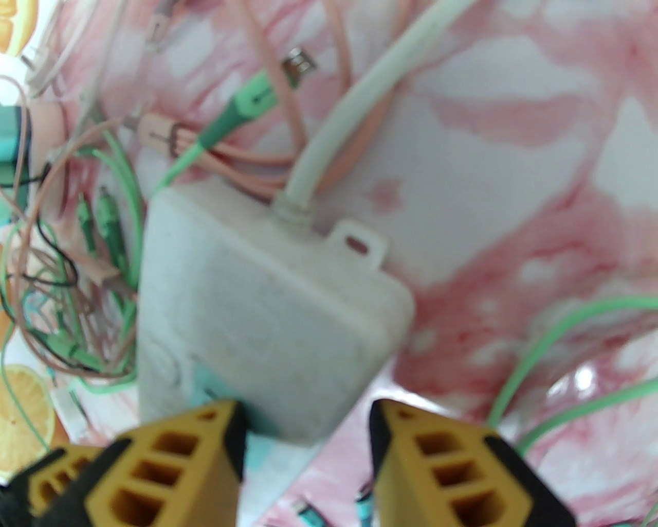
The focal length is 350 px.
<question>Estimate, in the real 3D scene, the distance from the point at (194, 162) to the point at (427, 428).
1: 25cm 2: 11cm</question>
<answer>2</answer>
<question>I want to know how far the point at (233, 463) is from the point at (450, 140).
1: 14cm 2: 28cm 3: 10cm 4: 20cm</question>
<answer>3</answer>
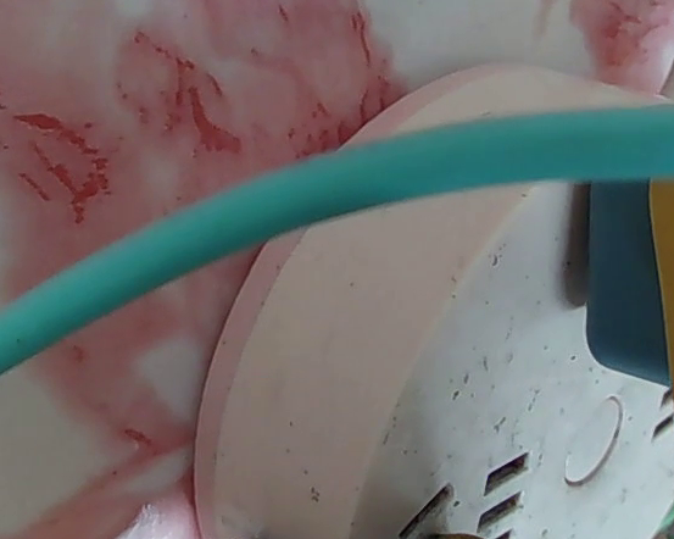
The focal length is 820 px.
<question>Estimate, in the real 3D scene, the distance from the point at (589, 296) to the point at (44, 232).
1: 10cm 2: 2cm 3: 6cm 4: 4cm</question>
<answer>3</answer>
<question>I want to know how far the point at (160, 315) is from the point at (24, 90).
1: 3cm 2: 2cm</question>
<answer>1</answer>
